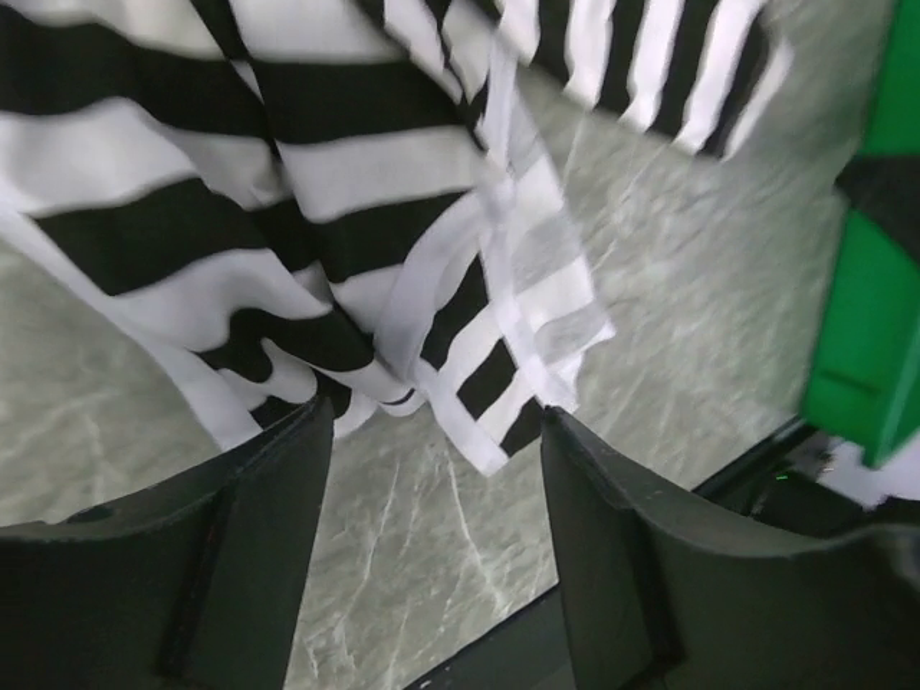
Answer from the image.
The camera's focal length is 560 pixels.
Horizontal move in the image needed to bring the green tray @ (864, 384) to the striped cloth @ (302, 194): left.
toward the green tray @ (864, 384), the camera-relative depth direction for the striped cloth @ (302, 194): farther
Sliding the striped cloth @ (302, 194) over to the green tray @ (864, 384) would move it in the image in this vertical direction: down.
